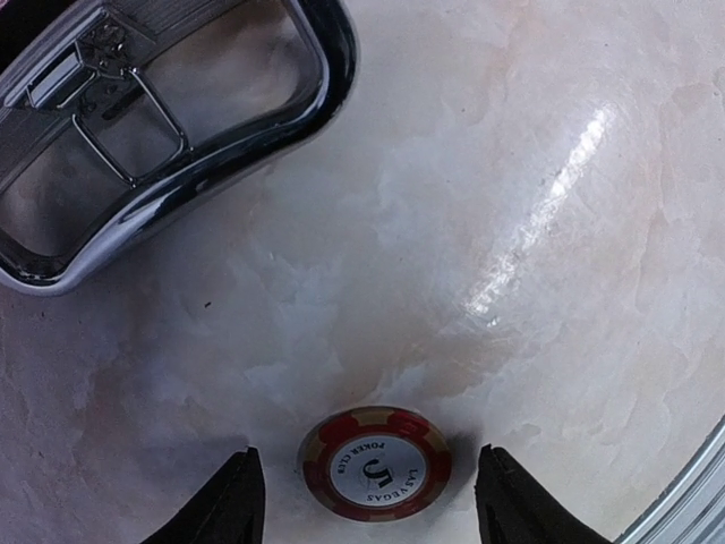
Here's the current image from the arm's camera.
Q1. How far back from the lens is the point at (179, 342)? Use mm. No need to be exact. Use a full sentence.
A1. The z-distance from the camera to the point at (179, 342) is 94 millimeters.

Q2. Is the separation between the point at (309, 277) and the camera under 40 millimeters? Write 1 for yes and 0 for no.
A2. 0

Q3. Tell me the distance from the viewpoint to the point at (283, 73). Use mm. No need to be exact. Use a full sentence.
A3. The distance from the camera to the point at (283, 73) is 81 millimeters.

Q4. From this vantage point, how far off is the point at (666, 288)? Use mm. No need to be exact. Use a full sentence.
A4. The camera is separated from the point at (666, 288) by 92 millimeters.

